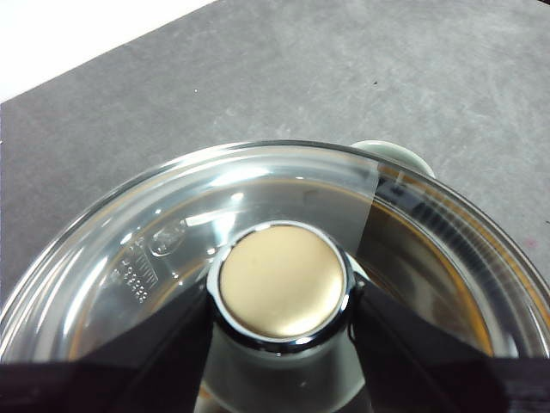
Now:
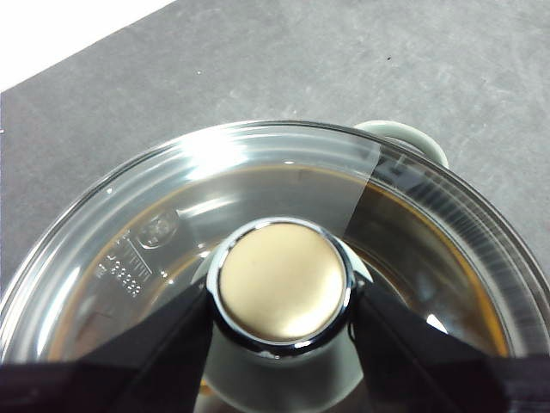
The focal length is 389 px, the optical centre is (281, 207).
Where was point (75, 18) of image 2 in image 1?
[75, 35]
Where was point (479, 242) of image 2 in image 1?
[466, 251]
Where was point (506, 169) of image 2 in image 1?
[484, 187]
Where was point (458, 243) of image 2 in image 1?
[447, 252]
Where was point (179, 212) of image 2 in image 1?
[187, 221]
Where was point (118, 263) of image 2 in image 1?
[130, 269]
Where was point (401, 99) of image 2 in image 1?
[388, 121]
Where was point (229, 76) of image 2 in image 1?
[225, 94]
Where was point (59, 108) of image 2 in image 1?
[58, 121]
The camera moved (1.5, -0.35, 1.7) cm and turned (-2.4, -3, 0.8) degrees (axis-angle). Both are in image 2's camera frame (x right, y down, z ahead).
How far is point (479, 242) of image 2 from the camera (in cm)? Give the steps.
In image 1: (466, 251)
Lens distortion: small
Without the rotation = (466, 251) rotated by (2.4, 3, -0.8) degrees = (491, 233)
Parallax in x = 491 - 479 = 12 px
Pixels from centre = 491 - 281 = 210 px
Depth = (focal length * move right - pixels from centre * move ahead) / parallax = (389 * 1.5 - 210 * 1.7) / 12 = (583.5 - 357) / 12 = 226.5 / 12 = 18.9 cm
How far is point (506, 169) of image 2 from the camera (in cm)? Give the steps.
In image 1: (484, 187)
Lens distortion: small
Without the rotation = (484, 187) rotated by (2.4, 3, -0.8) degrees = (511, 167)
Parallax in x = 511 - 506 = 5 px, too small to triangulate
Depth: about 38.4 cm
